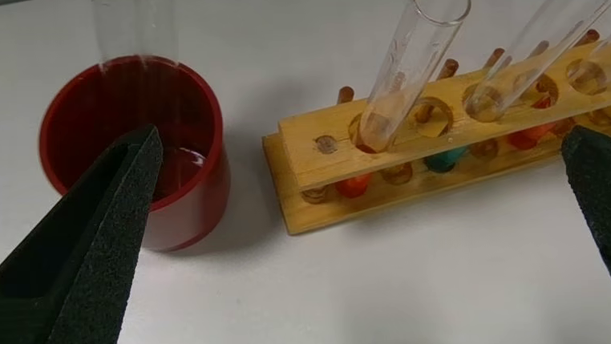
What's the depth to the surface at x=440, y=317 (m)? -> 0.297 meters.
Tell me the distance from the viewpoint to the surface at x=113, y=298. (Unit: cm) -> 9.6 centimeters.
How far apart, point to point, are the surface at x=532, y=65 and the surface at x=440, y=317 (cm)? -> 15.6 centimeters.
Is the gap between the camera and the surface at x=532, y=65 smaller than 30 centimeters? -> Yep.
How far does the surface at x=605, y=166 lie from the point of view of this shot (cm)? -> 10.4 centimeters.
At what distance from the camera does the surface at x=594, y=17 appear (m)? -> 0.176 meters.
